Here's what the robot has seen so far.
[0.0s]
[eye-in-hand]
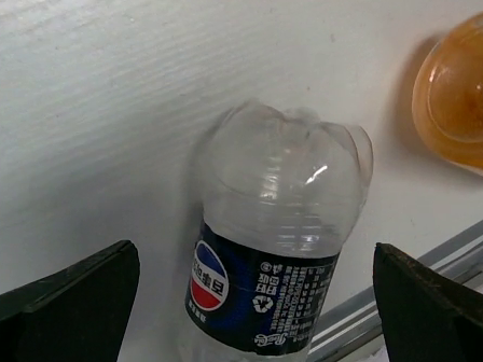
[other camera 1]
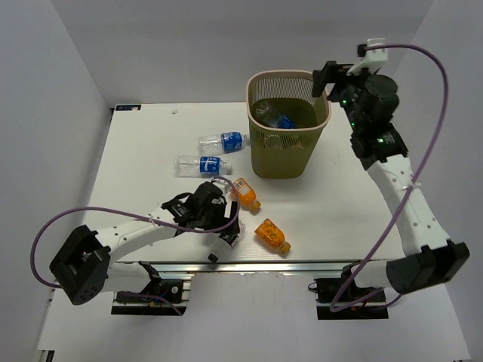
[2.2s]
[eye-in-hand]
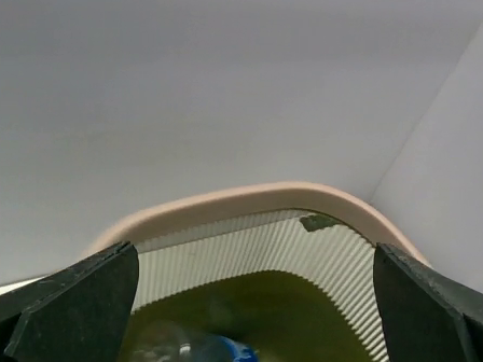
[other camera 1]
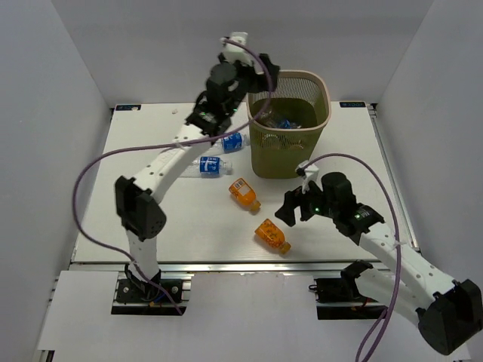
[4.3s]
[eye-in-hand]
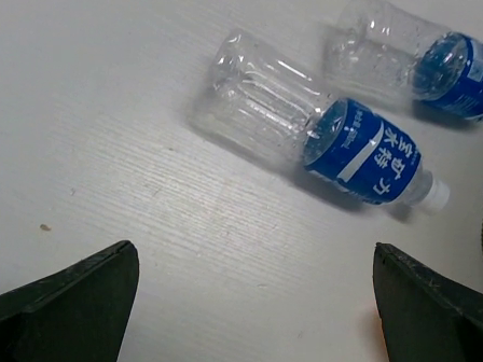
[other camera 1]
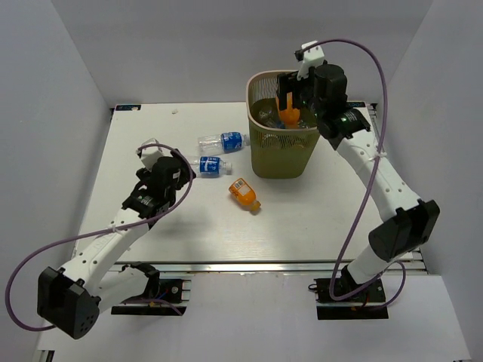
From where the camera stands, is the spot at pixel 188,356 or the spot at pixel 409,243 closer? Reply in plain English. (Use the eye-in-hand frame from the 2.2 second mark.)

For the spot at pixel 188,356 versus the spot at pixel 409,243, closer to the camera is the spot at pixel 409,243.

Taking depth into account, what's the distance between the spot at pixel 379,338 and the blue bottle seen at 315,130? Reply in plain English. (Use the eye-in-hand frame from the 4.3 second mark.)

Measured point to point, the spot at pixel 379,338 and the blue bottle seen at 315,130 are 17.7 centimeters apart.

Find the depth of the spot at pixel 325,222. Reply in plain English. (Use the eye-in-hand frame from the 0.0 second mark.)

The depth of the spot at pixel 325,222 is 14.5 centimeters.

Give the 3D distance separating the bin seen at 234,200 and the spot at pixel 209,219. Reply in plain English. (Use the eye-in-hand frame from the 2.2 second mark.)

A straight line from the bin seen at 234,200 to the spot at pixel 209,219 would be 2.3 centimeters long.

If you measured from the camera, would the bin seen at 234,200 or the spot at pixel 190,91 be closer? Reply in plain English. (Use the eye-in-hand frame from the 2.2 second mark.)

Looking at the bin seen at 234,200 and the spot at pixel 190,91, what sits nearer the lens is the bin seen at 234,200.

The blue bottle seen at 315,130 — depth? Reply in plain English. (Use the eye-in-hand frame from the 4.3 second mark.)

The estimated depth of the blue bottle seen at 315,130 from the camera is 31.9 centimeters.

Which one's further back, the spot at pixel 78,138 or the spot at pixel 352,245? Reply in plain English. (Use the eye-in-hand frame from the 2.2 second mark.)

Between the spot at pixel 78,138 and the spot at pixel 352,245, the one lying at greater depth is the spot at pixel 78,138.

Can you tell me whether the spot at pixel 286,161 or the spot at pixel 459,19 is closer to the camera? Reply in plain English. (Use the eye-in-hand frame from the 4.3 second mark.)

Between the spot at pixel 459,19 and the spot at pixel 286,161, the nearer to the camera turns out to be the spot at pixel 286,161.

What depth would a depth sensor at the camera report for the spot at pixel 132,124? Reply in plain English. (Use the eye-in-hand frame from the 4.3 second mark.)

The spot at pixel 132,124 lies at roughly 31.6 centimeters from the camera.

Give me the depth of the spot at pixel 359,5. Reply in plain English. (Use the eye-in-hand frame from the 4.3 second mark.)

The image puts the spot at pixel 359,5 at a depth of 38.8 centimeters.

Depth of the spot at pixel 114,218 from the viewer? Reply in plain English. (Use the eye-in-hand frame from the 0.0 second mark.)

The spot at pixel 114,218 appears at a camera distance of 18.0 centimeters.

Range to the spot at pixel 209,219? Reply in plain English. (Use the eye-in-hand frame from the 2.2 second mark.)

The spot at pixel 209,219 appears at a camera distance of 31.7 centimeters.

